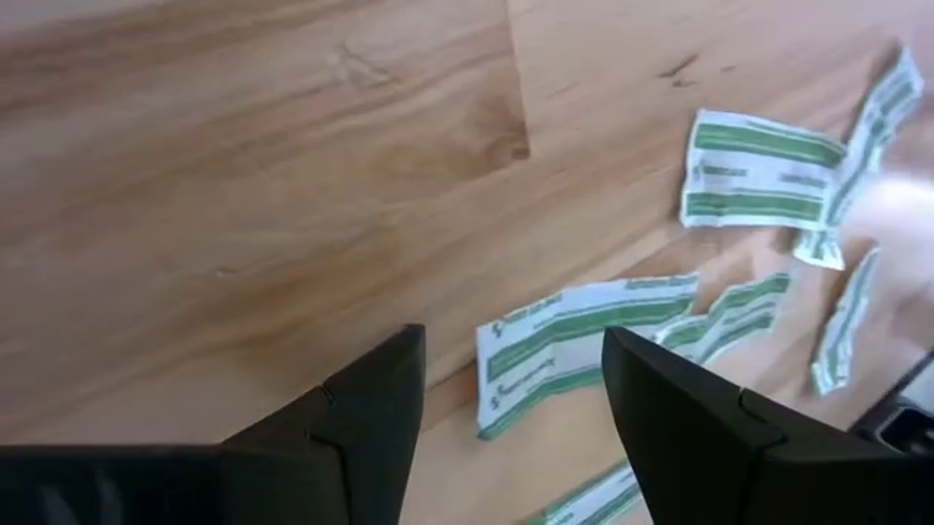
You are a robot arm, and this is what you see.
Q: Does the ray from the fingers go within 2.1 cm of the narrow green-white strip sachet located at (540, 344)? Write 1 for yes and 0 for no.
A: 1
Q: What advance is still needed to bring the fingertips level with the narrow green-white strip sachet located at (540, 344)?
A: 0.4 in
